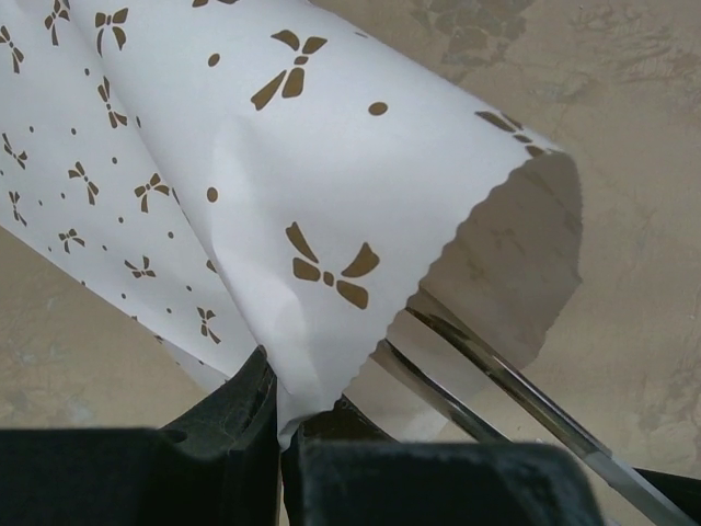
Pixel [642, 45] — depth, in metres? 0.373 m
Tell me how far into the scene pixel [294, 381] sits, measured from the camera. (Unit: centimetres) 10.0 cm
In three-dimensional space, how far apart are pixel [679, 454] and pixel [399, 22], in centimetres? 38.2 cm
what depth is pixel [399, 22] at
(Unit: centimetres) 36.9 cm
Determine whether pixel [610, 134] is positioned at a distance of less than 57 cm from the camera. yes
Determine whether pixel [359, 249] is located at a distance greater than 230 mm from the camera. no
